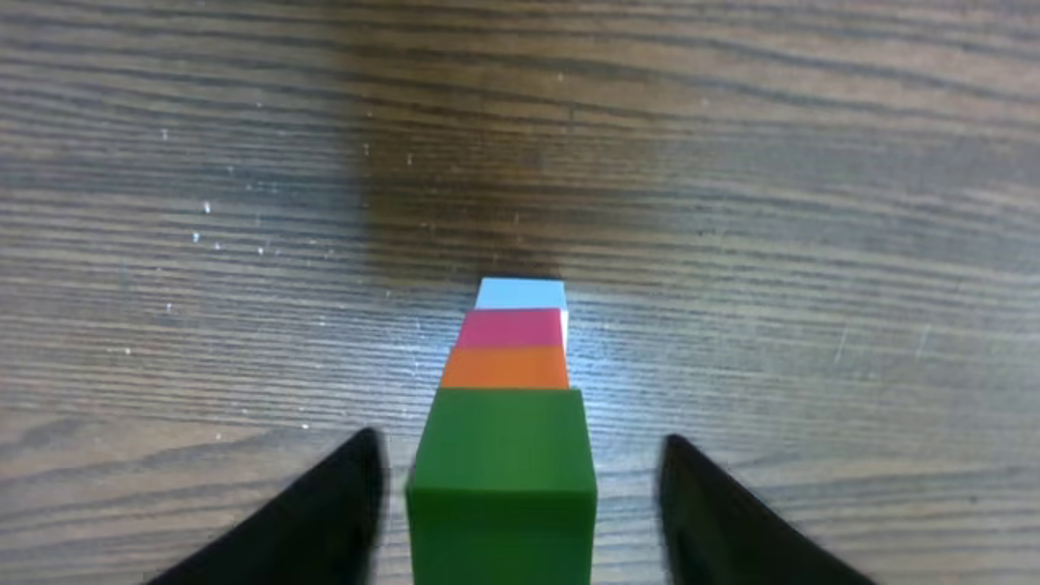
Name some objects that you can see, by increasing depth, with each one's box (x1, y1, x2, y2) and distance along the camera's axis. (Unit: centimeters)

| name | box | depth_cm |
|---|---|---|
| green block | [406, 388, 596, 585] | 7.0 |
| light blue block | [474, 278, 567, 310] | 15.6 |

